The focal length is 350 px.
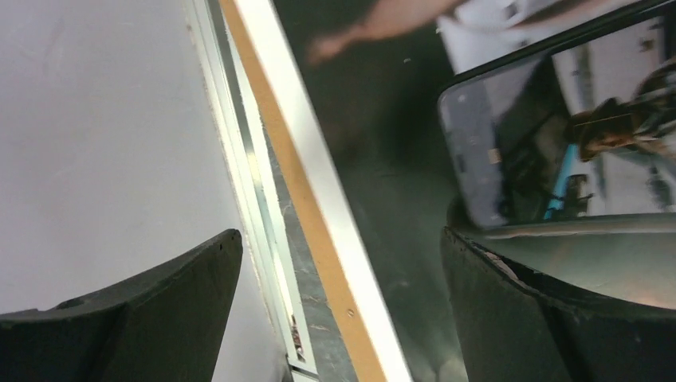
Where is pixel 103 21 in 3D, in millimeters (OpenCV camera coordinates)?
(-132, -94, 188)

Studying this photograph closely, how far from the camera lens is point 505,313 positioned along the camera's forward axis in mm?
89

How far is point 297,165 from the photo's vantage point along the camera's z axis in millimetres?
182

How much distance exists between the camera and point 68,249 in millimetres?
181

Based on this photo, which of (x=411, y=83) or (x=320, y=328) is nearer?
(x=411, y=83)

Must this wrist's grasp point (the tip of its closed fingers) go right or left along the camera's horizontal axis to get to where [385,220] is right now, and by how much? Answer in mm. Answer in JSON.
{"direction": "right", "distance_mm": 23}

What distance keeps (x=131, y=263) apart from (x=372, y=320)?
0.503 ft

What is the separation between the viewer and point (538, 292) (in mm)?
79

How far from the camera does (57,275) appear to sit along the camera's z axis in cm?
17.8

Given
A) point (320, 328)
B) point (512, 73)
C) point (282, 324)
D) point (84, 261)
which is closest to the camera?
point (512, 73)

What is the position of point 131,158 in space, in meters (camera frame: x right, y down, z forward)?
(-0.128, -0.020, 0.208)

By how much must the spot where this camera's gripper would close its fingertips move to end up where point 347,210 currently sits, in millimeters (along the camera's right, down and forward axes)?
(4, -9, 32)

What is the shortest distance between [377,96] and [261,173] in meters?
0.096

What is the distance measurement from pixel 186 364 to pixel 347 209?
105 mm

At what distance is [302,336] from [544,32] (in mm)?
264

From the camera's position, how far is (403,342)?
0.671 ft

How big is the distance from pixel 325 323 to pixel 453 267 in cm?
13.2

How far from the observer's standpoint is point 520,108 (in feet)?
0.401

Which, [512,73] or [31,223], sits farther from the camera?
[31,223]

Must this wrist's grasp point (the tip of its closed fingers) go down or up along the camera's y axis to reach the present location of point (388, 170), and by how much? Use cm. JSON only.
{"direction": "up", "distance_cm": 2.8}

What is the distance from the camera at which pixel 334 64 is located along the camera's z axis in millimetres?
150

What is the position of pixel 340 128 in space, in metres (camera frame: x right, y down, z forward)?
(-0.001, -0.030, 0.162)

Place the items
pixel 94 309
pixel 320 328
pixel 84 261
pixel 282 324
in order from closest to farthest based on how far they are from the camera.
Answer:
pixel 94 309 < pixel 84 261 < pixel 320 328 < pixel 282 324

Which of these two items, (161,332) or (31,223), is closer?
(161,332)

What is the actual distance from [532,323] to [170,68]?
0.796ft

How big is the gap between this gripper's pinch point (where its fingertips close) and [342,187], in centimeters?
3.4

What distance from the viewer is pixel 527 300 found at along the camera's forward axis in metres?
0.078
